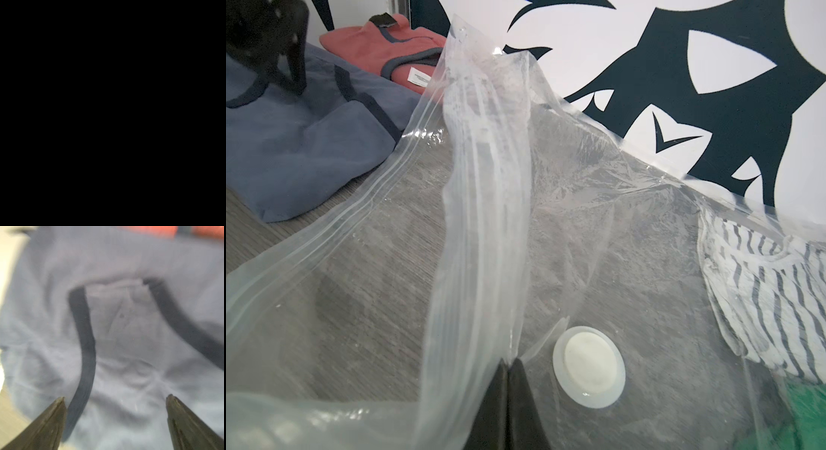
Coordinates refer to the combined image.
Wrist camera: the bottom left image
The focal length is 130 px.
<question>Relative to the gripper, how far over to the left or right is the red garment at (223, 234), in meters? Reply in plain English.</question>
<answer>Laterally, the red garment at (223, 234) lies away from the gripper tips by 0.110 m to the right.</answer>
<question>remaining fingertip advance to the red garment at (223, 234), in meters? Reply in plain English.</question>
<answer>Ignoring sideways offset, the red garment at (223, 234) is ahead of the fingertips along the gripper's pointing direction by 0.091 m.</answer>
